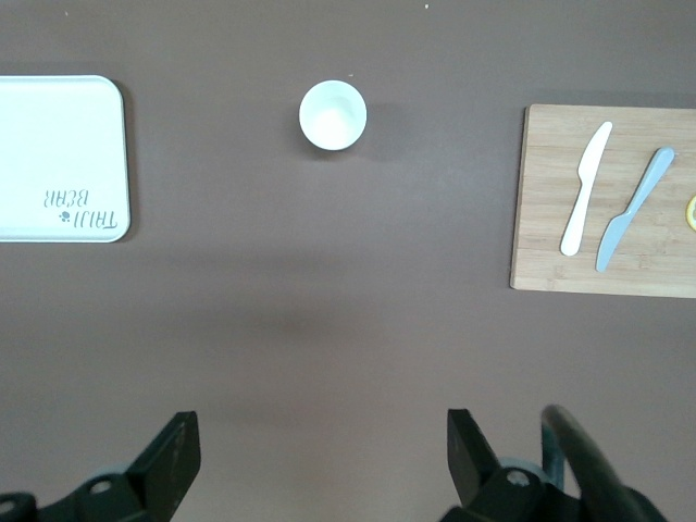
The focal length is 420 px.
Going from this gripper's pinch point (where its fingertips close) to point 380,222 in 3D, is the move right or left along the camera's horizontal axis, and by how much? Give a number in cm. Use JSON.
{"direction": "right", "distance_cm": 5.0}

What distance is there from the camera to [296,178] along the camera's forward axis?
566 millimetres

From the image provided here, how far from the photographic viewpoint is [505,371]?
1.919 ft

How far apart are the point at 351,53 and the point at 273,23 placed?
4.30 inches

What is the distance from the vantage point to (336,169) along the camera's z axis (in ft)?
1.845

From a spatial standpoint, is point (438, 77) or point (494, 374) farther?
point (494, 374)

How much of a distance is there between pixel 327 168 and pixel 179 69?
236mm

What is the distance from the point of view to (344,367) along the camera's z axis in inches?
23.41

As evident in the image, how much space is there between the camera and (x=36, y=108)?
1.858ft

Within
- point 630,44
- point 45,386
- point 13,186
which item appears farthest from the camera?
point 45,386

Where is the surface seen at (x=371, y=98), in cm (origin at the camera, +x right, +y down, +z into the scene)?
(2.7, -21.5, 54.9)

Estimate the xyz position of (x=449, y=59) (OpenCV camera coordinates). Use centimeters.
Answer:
(12.7, -26.2, 53.8)

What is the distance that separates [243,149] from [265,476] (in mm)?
474

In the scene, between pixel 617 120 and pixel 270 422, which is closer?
pixel 617 120

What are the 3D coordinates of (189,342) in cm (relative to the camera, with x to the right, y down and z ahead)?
(-23.0, 11.3, 60.1)

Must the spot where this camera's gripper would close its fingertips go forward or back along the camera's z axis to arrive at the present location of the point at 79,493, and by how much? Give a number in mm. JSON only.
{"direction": "back", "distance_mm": 62}

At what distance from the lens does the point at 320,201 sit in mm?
568

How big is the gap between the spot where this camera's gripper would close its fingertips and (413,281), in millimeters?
424

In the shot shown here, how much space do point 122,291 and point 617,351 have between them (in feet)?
2.288

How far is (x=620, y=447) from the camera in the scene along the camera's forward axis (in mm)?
591

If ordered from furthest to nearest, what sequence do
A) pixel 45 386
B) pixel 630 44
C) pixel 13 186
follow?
1. pixel 45 386
2. pixel 13 186
3. pixel 630 44

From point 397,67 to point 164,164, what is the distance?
0.337 metres

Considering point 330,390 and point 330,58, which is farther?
point 330,390

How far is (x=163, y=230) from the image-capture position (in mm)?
582

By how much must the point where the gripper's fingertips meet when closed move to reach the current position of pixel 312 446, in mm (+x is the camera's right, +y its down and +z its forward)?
(-45, 208, 448)

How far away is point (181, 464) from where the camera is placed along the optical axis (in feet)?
0.434

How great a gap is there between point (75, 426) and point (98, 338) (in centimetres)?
14.5
